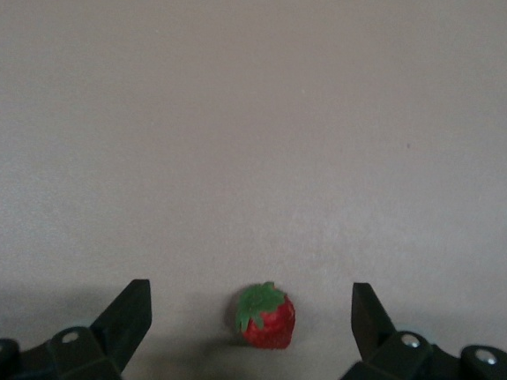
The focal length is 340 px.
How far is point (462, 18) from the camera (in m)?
0.294
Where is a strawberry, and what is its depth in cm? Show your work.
Location: (265, 317)
Opposite edges: (260, 347), (271, 282)
Span in the image = √((271 - 260)² + (347 - 282)²) = 66 px
Real span ≈ 3.4 cm
Depth = focal length × real span / span in the image = 340 × 3.4 / 66 = 17.5 cm
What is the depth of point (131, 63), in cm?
21.6
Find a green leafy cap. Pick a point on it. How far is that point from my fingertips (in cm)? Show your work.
Where the fingertips would meet: pixel (252, 301), depth ≈ 16.4 cm
Green leafy cap: pixel (259, 298), depth ≈ 17.8 cm
Ahead = object depth - fingertip depth = 17.8 - 16.4 = 1.4 cm
Right of the fingertips ≈ 0.3 cm
Down from the fingertips ≈ 0.4 cm
Distance = √(ahead² + right² + down²) = √(1.4² + 0.3² + 0.4²) = 1.5 cm
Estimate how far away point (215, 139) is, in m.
0.215
